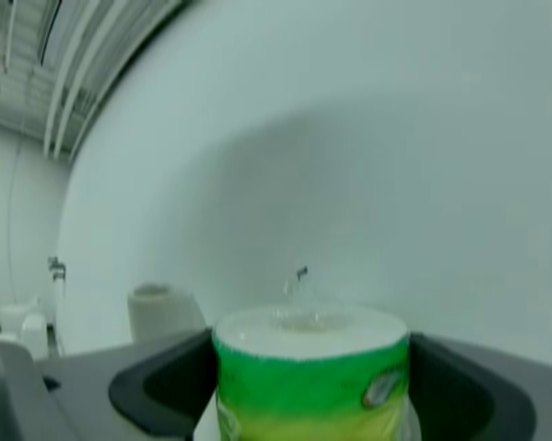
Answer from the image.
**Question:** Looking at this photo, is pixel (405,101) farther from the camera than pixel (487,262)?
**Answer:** yes

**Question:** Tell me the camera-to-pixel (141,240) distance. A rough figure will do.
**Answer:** about 304 mm

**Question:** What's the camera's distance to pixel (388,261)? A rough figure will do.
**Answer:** about 118 mm

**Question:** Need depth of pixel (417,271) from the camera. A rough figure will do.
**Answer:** about 107 mm

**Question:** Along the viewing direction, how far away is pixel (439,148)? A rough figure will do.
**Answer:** about 110 mm

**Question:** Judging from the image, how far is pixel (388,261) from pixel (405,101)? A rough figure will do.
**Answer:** about 124 mm

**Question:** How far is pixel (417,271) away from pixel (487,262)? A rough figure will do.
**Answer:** about 45 mm

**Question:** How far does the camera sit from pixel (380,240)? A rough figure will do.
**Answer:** about 124 mm

